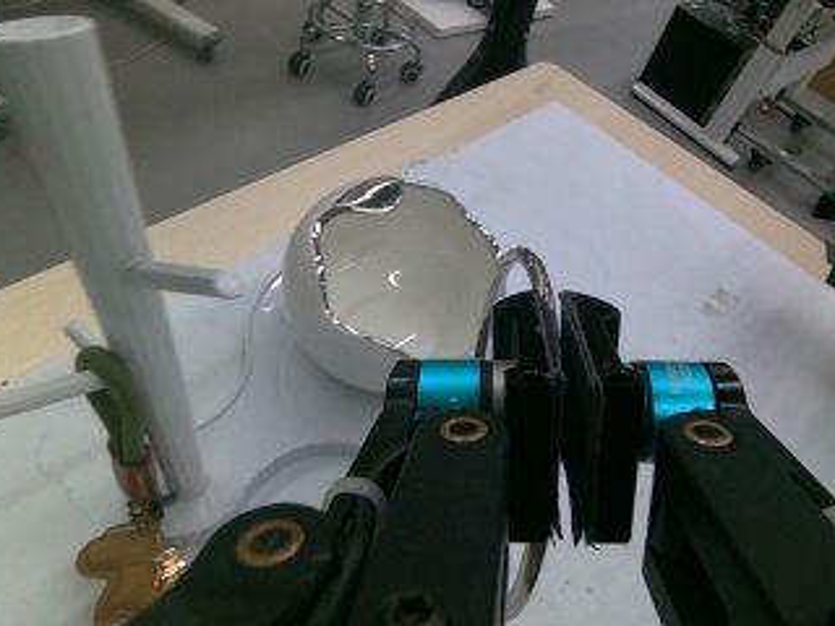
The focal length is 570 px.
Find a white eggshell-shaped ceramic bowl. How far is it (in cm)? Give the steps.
Position in the image: (390, 283)
Edges: (288, 317), (492, 239)
Size in pixels = √((492 - 288)² + (317 - 239)²) = 218 px
Physical size ≈ 13.6 cm
Depth = focal length × physical size / size in pixels = 570 × 13.6 / 218 = 35.6 cm
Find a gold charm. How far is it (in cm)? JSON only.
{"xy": [123, 556], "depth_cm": 26.6}
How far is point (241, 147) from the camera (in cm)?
139.8
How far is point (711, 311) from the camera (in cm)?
52.9
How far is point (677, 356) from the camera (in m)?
0.48
